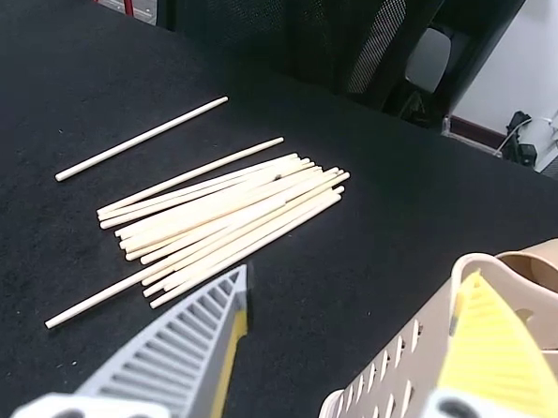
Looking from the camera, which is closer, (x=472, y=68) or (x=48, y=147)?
(x=48, y=147)

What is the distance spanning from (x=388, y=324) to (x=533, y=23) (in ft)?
4.72

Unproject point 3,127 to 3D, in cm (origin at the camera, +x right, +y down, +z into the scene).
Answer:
(-25.6, -7.5, 39.7)

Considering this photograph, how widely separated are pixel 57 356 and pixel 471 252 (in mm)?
353

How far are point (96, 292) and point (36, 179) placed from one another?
0.13 meters

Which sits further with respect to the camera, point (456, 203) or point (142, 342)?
point (456, 203)

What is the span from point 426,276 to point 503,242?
109 millimetres

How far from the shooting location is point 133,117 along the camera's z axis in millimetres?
442

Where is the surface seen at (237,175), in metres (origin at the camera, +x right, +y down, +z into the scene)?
(-0.040, -0.033, 0.413)

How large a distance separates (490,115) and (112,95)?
154.0 centimetres

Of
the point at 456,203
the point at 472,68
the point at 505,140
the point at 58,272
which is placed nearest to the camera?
the point at 58,272

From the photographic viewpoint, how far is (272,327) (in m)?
0.32

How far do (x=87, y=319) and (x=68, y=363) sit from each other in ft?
0.10

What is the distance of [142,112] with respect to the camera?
449 mm

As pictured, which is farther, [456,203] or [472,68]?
[472,68]

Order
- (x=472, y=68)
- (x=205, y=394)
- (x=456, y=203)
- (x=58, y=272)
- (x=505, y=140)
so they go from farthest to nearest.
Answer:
(x=505, y=140) → (x=472, y=68) → (x=456, y=203) → (x=58, y=272) → (x=205, y=394)

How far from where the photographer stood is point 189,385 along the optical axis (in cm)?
8.6

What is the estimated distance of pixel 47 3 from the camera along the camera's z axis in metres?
0.55

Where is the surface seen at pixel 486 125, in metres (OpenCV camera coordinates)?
(0.806, -0.326, 1.642)

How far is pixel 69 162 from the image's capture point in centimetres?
38.5

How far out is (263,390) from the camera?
11.21 inches

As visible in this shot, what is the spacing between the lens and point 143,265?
33.0cm

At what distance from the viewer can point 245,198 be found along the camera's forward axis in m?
0.39
